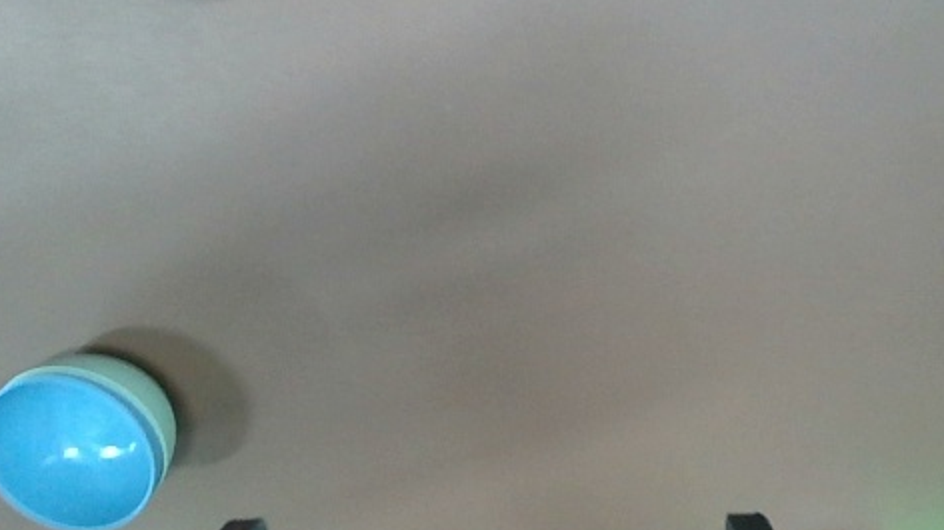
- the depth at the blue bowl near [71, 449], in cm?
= 61.1
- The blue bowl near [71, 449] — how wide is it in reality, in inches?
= 5.3
